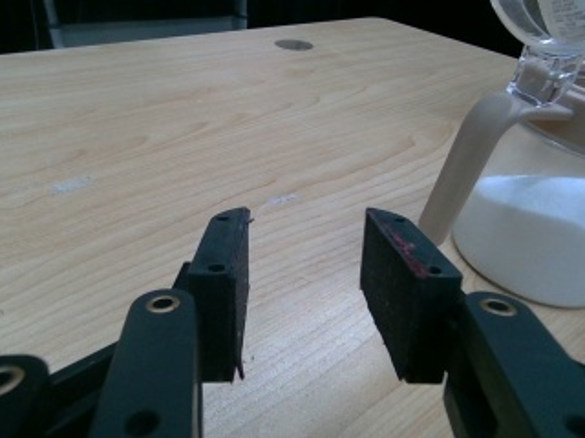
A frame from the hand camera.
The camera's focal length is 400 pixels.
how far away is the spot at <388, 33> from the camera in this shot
592 millimeters
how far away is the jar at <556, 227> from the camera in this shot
173 millimeters
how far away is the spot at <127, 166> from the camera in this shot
250 millimeters
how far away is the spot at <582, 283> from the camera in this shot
184 millimeters
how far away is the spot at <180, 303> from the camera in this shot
70 millimeters
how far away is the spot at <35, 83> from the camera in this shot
340 millimeters
